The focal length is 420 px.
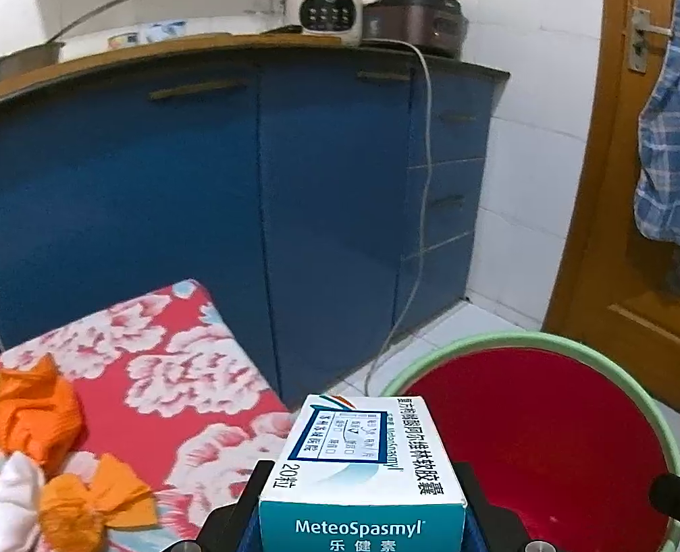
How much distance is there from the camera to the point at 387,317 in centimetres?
108.2

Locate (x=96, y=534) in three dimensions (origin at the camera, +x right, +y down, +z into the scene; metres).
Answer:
(-0.127, 0.121, 0.154)

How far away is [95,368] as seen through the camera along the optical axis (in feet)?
0.95

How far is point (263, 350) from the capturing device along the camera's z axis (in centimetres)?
80.4

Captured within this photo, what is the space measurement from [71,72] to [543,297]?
128.4 cm

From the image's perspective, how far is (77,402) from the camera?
9.48 inches

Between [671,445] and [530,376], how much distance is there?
0.14 m

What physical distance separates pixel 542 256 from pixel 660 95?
2.014ft

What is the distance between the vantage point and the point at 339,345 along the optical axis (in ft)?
3.21

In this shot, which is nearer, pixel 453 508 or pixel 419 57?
pixel 453 508

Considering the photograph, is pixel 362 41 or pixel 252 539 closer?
pixel 252 539

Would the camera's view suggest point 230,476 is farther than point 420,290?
No

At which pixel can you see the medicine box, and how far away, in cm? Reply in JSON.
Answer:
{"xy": [360, 482], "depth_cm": 9.0}

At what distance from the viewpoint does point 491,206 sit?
4.006 feet

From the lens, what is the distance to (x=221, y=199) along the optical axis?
630 millimetres

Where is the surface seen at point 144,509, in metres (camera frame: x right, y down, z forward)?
(-0.106, 0.115, 0.176)

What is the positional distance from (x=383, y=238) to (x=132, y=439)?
78.7 centimetres

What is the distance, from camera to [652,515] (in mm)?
201
